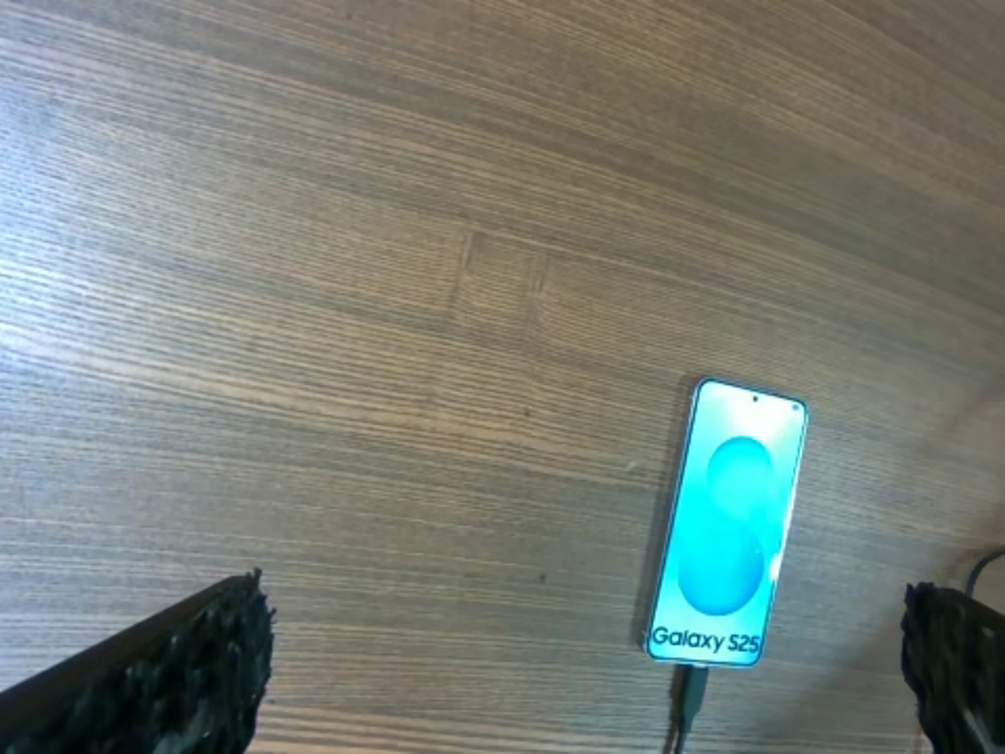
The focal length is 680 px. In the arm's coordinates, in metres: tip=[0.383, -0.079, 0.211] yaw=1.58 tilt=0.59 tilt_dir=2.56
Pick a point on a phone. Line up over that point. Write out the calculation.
Phone: pixel (750, 422)
Where the gripper would land: (422, 461)
Offset right in the image ≈ 0.168 m
Offset up in the image ≈ 0.017 m
Image right, in the arm's axes = (cos(yaw), sin(yaw)) = (cos(1.58), sin(1.58)) = (-0.009, 1.000)
Image up, in the arm's axes = (-sin(yaw), cos(yaw)) = (-1.000, -0.009)
Move = offset right * image right + offset up * image up = 0.168 * (-0.009, 1.000) + 0.017 * (-1.000, -0.009) = (-0.019, 0.168) m
Target = tip + move = (0.383, -0.079) + (-0.019, 0.168) = (0.364, 0.089) m
Length of the move = sqrt((-0.019)^2 + 0.168^2) = 0.169 m
Already lined up (within 0.02 m)? 0.169 >= 0.02, so no
